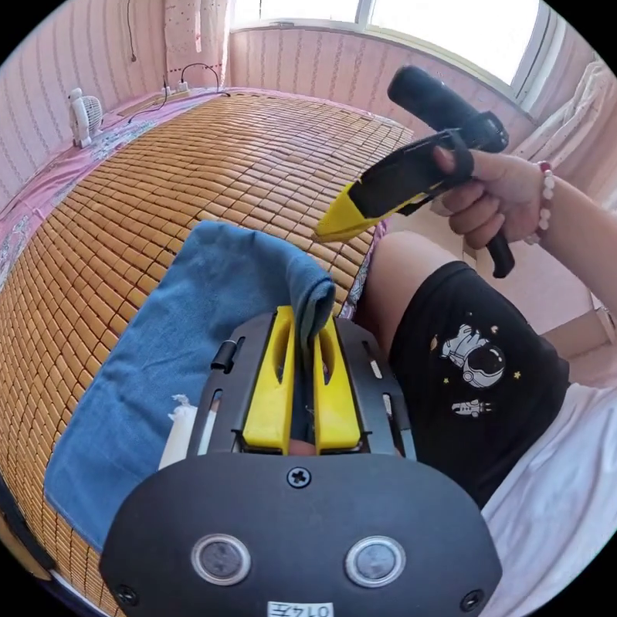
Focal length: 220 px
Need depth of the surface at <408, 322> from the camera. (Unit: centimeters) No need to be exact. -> About 27 cm
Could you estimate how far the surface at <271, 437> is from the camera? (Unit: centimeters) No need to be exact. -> About 6 cm
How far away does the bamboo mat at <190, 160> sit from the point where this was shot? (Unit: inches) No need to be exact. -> About 17 in
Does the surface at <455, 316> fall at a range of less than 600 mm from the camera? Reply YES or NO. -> YES
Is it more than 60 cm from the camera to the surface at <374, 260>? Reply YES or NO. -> NO
